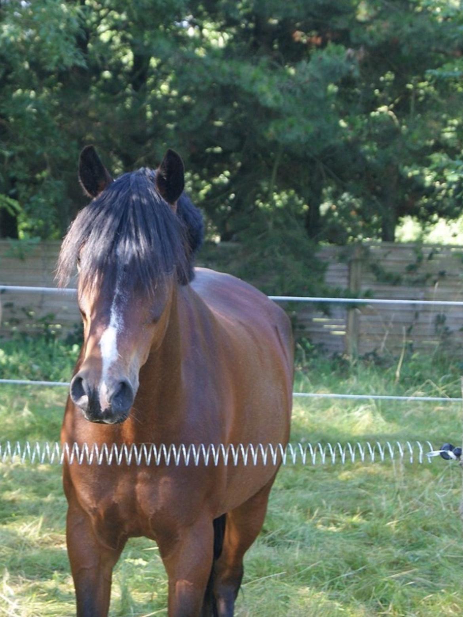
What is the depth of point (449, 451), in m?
5.06
